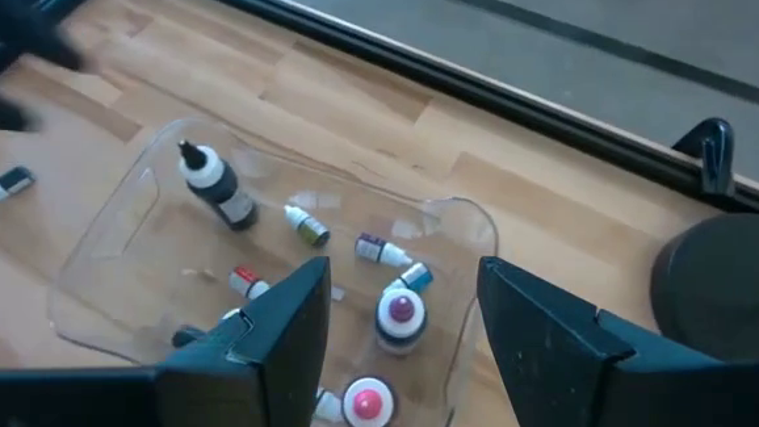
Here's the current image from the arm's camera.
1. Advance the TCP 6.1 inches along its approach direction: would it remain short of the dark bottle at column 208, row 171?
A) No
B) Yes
B
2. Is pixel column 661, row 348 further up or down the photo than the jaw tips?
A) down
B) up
A
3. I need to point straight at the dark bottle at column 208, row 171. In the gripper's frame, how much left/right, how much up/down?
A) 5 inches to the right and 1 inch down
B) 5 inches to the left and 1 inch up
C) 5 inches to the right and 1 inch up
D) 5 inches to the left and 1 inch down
D
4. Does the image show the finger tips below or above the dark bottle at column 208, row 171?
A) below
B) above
A
